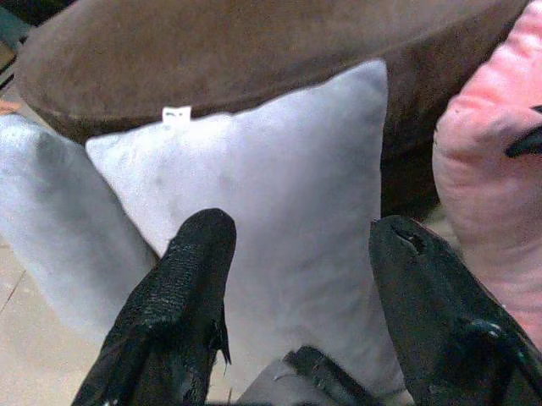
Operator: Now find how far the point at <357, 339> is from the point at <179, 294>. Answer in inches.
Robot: 12.7
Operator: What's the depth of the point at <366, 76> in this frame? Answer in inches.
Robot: 9.7
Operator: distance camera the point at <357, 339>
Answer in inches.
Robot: 13.6
